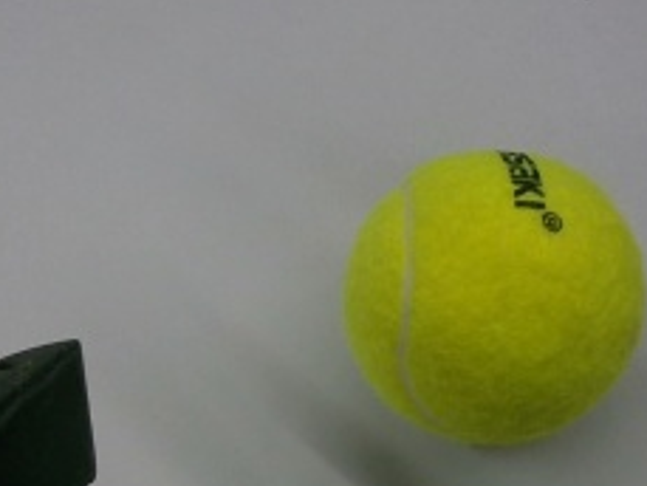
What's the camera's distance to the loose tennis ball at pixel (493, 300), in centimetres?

11 centimetres.

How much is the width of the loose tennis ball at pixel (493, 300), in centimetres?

6 centimetres.

